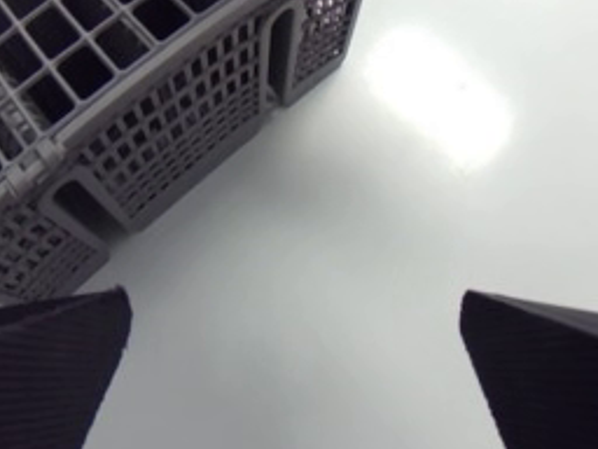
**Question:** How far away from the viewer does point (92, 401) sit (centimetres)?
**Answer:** 9.1 centimetres

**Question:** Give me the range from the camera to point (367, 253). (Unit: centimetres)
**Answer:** 25.7 centimetres

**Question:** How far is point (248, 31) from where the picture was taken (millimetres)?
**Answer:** 178 millimetres

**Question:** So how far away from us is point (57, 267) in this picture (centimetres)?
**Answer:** 21.3 centimetres

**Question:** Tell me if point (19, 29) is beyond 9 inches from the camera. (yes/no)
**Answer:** No

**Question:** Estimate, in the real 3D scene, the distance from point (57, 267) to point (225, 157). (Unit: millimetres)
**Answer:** 98 millimetres

